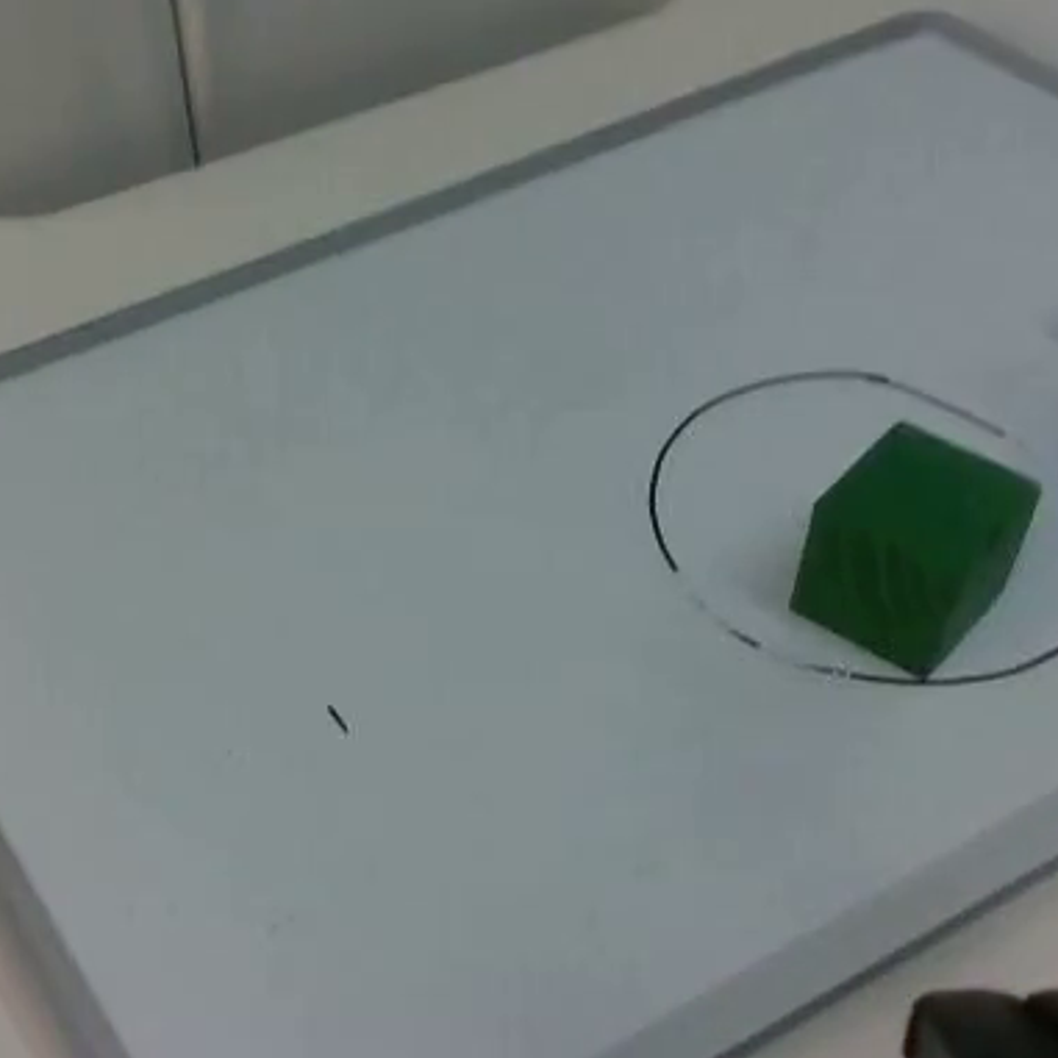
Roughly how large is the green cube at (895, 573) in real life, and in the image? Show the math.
Real span ≈ 6.7 cm
Opposite edges: (859, 647), (958, 448)
Span in the image = √((958 - 859)² + (647 - 448)²) = 222 px
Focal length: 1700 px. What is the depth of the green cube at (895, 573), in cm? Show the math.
Distance = focal length · real span / span in the image = 1700 · 6.7 / 222 = 51.3 cm
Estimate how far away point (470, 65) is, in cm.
86.5
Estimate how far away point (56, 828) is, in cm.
50.2
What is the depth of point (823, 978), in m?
0.45
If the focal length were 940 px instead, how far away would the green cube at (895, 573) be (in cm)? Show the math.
Distance = focal length · real span / span in the image = 940 · 6.7 / 222 = 28.4 cm
